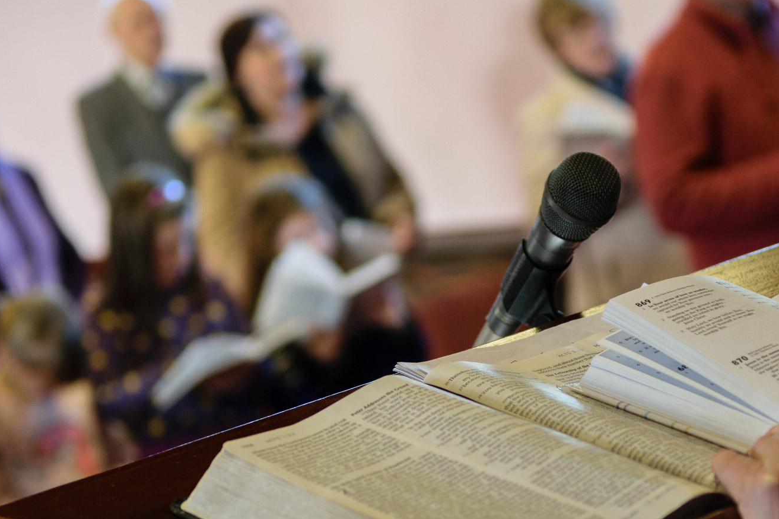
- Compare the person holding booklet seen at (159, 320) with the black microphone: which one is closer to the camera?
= black microphone
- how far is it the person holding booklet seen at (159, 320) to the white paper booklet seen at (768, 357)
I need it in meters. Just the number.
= 3.04
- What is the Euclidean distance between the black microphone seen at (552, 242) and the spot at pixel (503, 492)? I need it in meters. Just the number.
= 0.28
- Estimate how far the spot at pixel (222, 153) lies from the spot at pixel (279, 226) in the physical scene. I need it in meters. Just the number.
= 0.32
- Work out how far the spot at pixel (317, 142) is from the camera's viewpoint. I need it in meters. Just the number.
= 4.37
